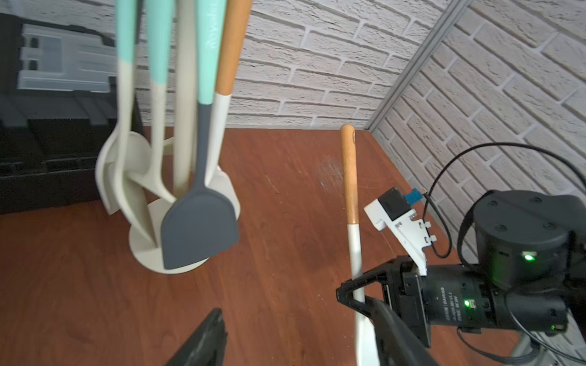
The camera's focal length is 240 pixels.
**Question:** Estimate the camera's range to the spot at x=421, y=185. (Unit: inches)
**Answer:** Estimated at 30.3in.

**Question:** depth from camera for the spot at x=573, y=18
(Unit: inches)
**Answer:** It's about 18.1in away.

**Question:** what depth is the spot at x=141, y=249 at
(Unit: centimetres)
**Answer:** Around 37.9cm.

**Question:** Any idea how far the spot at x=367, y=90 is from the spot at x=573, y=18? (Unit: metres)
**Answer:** 0.452m

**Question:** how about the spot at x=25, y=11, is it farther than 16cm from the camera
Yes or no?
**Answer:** yes

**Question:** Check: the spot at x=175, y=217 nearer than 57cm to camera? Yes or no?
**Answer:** yes

